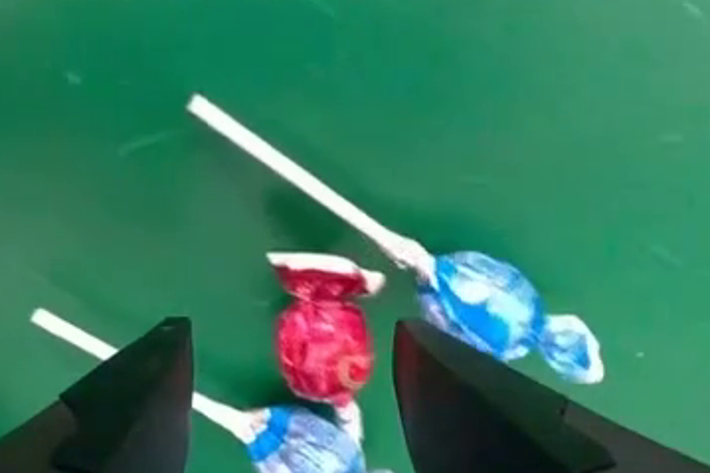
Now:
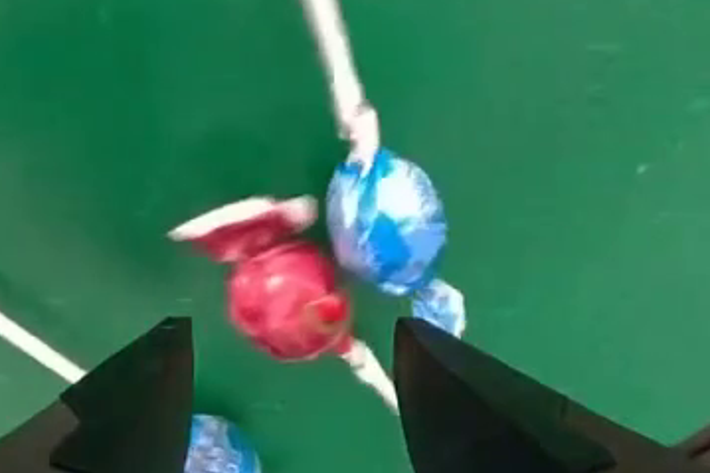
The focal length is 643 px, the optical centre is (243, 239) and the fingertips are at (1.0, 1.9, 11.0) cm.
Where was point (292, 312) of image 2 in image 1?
[328, 358]
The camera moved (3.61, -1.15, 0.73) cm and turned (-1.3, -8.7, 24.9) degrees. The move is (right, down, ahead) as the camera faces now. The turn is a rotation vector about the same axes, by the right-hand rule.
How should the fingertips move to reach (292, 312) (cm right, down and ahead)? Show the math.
In image 1: (328, 358)
Lens distortion: small
Without the rotation = (328, 358) rotated by (1.3, 8.7, -24.9) degrees = (468, 278)
Shift in x = 468 - 292 = 176 px
Pixels from centre = 468 - 243 = 225 px
Depth = (focal length × move right - pixels from centre × move ahead) / shift = (643 × 3.61 - 225 × 0.73) / 176 = (2321.23 - 164.25) / 176 = 2156.98 / 176 = 12.3 cm
Right of the camera = (x - centre x) × depth / focal length = (292 - 243) × 12.3 / 643 = 0.9 cm
Down from the camera = (y - centre y) × depth / focal length = (312 - 239) × 12.3 / 643 = 1.4 cm
Offset = (right, down, depth) - fingertips = (0.9, 1.4, 12.3) - (1.0, 1.9, 11.0) = (-0.1, -0.5, 1.3) cm
Is that point where the fingertips would close? maybe
